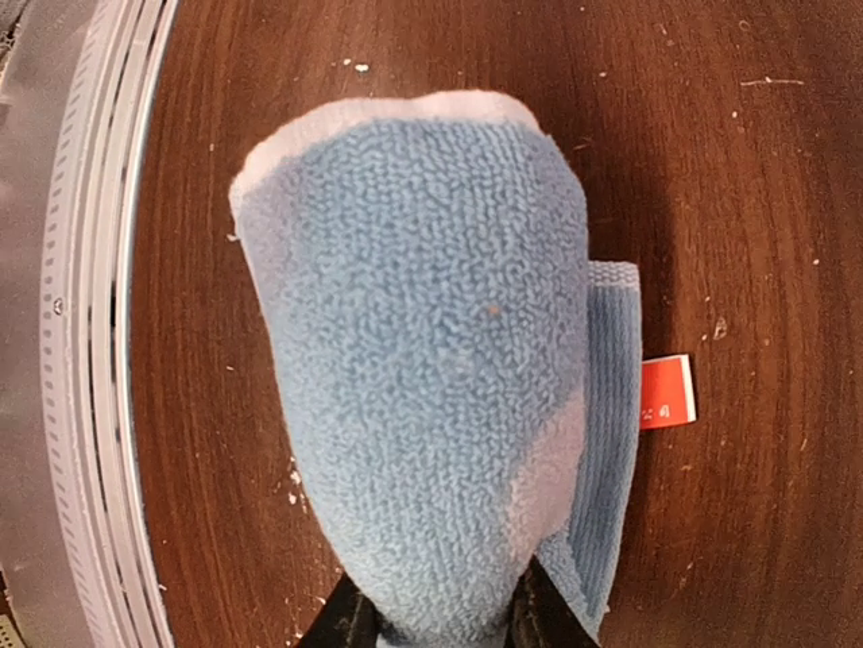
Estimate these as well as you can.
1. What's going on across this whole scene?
A light blue, terry-textured piece of fabric with pale pink areas is held between dark gripper fingers at the bottom of the view. Behind it is a brown wood-grain surface scattered with small pale specks, and a small red tag with a white edge sticks out beside the fabric. A pale, ridged strip runs down the left side.
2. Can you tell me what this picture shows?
A dark gripper is holding a light blue knitted fabric item with pale pink patches, possibly a sock, above a brown wood-grain surface.
3. The gripper tips — how far from the point at pixel (432,378)? Measure in centimeters. A rough figure will do. Digits only.
6
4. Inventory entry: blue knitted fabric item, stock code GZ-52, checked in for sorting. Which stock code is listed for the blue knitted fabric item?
GZ-52
